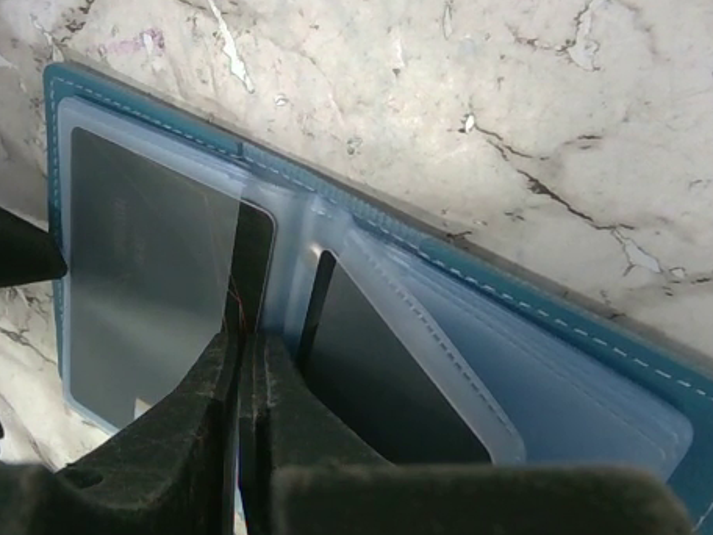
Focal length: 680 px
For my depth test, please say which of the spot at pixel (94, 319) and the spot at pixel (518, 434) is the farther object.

The spot at pixel (94, 319).

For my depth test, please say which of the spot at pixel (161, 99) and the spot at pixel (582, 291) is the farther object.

The spot at pixel (161, 99).

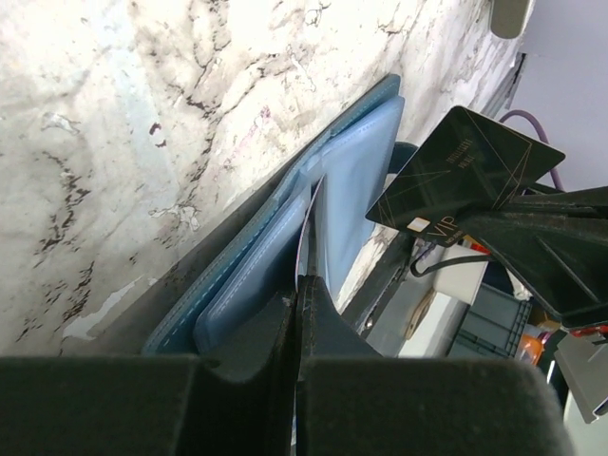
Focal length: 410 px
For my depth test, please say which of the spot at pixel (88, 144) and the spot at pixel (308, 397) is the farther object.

The spot at pixel (88, 144).

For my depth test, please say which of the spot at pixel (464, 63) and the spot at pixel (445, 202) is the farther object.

The spot at pixel (464, 63).

